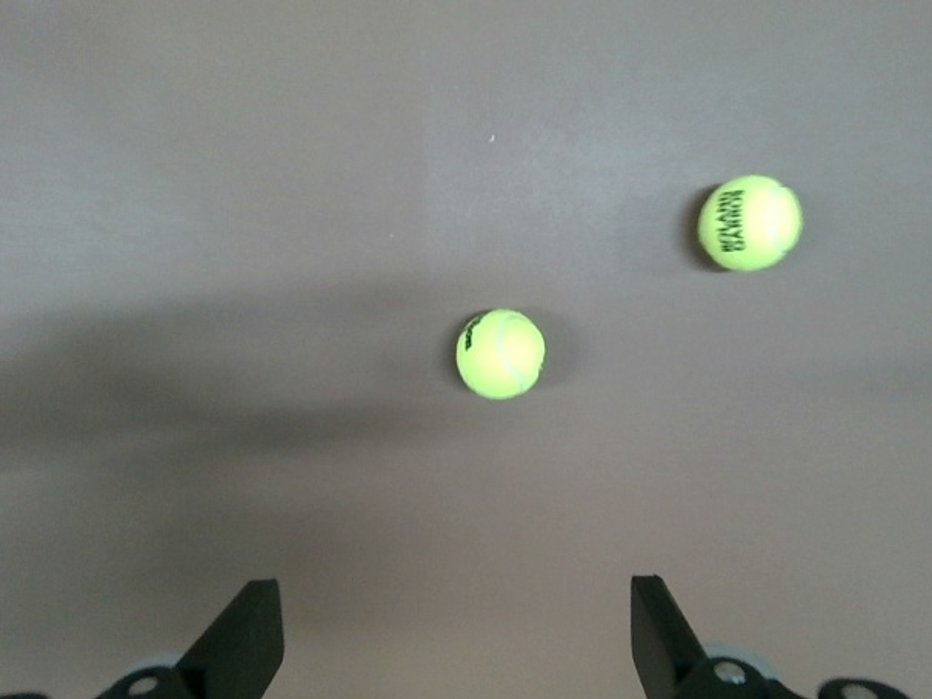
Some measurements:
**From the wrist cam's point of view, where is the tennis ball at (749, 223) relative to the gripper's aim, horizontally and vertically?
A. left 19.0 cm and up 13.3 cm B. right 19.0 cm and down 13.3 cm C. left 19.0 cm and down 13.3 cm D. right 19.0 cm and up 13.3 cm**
D

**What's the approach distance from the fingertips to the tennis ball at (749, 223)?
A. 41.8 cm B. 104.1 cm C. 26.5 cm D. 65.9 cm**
C

